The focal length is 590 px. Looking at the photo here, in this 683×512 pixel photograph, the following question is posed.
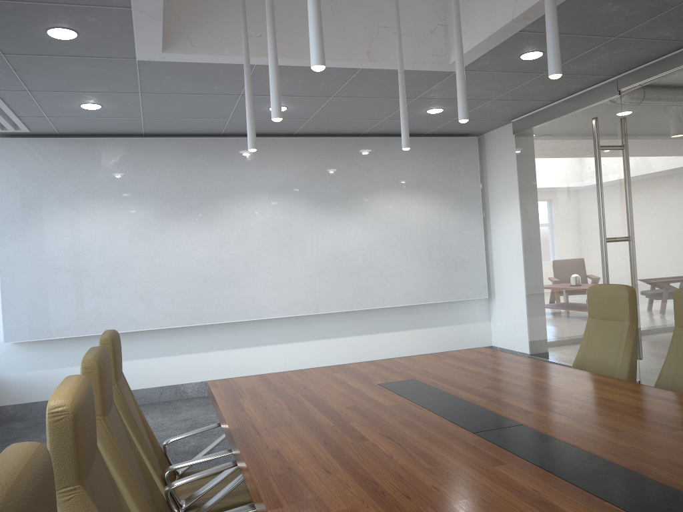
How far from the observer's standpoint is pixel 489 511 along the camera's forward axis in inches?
74.0

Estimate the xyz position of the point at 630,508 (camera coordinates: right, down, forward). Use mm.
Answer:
(896, 782, 1832)

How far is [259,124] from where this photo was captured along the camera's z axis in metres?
7.54

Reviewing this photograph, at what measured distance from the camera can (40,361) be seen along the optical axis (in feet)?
24.2

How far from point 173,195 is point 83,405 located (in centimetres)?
626

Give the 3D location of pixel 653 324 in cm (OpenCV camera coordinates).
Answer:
(327, 72, 620)

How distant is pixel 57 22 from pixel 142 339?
4.56 meters

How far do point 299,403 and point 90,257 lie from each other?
4925mm

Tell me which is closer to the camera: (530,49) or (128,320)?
(530,49)

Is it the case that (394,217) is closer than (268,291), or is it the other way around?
(268,291)

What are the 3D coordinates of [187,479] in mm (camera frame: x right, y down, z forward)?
(-758, 1103, 2916)

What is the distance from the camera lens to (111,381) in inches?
102

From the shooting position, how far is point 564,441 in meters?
2.50

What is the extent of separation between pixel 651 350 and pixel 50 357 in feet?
23.0

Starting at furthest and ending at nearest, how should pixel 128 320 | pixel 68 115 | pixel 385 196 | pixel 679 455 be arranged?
pixel 385 196 → pixel 128 320 → pixel 68 115 → pixel 679 455

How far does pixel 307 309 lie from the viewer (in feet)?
26.9

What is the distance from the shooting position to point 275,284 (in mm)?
8065

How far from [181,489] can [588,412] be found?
2.32m

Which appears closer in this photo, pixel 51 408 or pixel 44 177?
pixel 51 408

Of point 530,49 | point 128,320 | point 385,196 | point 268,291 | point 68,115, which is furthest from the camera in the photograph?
point 385,196

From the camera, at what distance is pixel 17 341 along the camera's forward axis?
712 cm

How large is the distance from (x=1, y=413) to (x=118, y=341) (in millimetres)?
5128

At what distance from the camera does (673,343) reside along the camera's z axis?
12.4ft
